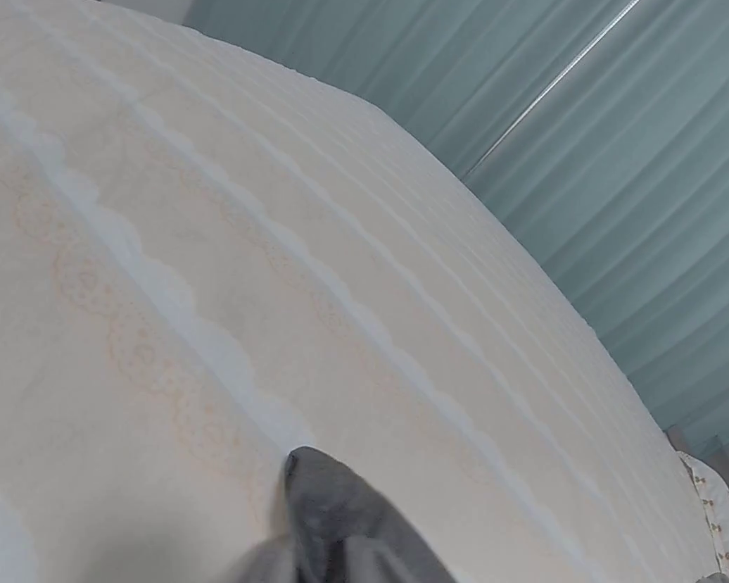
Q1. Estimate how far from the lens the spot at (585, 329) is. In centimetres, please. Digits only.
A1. 85.5

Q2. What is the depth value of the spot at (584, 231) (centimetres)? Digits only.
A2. 121.7

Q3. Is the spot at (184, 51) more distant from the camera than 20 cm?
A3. Yes

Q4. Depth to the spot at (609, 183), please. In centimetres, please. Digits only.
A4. 114.8

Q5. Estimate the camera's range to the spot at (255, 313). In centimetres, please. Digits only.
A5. 12.8

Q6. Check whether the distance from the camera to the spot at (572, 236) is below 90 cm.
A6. No

